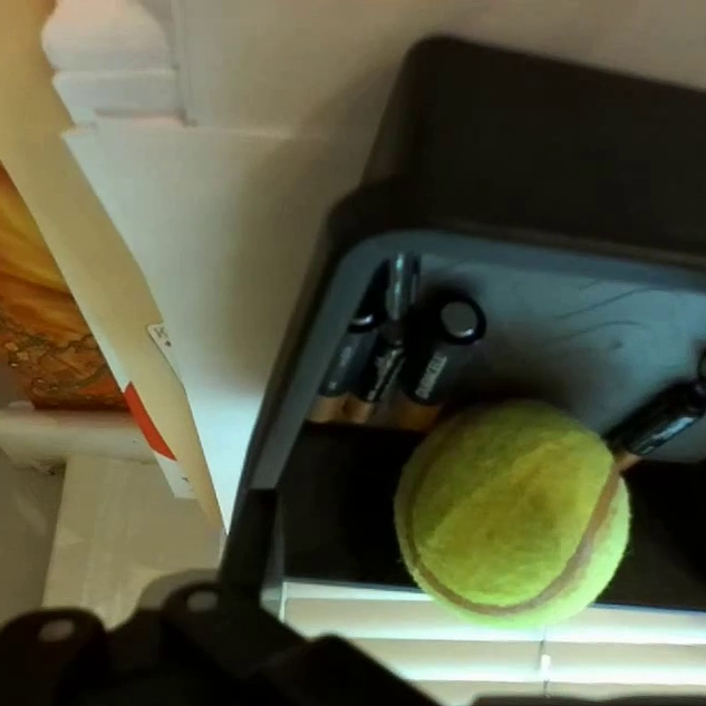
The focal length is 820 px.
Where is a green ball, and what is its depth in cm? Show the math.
Position in the image: (513, 513)
Edge pixels: (394, 514), (630, 514)
Apparent size = 630 - 394 = 236 px
Real size ≈ 6.2 cm
Distance from the camera = focal length * real size / apparent size = 820 * 6.2 / 236 = 21.5 cm
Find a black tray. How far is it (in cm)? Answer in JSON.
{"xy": [670, 189], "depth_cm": 11.4}
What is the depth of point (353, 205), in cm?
10.6
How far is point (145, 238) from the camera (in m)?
0.176
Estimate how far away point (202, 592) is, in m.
0.116
